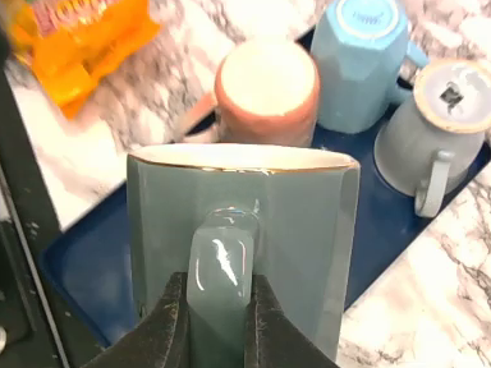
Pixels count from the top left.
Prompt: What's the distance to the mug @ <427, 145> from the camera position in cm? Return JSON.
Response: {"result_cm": 38.7}

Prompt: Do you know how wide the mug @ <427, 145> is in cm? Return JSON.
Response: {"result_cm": 7.0}

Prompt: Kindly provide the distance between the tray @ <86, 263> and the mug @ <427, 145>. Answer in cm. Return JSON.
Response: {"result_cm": 29.7}

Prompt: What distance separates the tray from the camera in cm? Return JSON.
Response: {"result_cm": 43.2}

